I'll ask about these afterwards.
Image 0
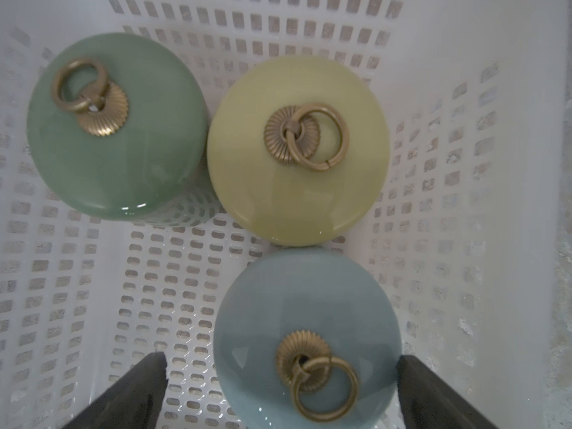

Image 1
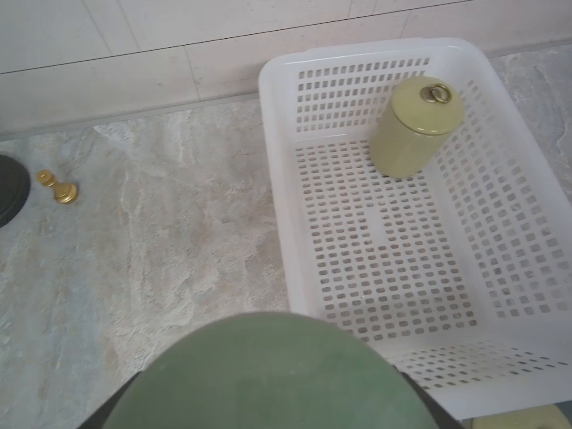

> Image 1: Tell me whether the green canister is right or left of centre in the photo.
right
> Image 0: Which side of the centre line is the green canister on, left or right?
left
